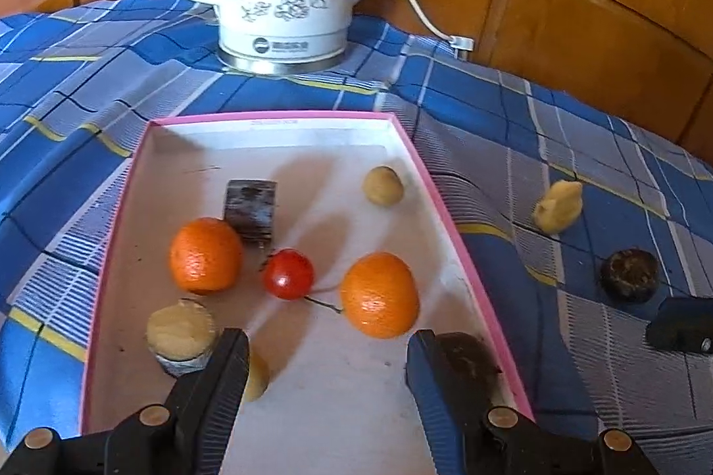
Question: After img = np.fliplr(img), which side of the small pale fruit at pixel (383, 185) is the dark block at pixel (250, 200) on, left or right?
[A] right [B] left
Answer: A

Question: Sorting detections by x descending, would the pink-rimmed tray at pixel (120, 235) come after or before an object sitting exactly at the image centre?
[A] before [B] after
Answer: B

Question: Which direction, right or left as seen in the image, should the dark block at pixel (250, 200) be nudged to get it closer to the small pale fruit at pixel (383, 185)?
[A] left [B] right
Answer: B

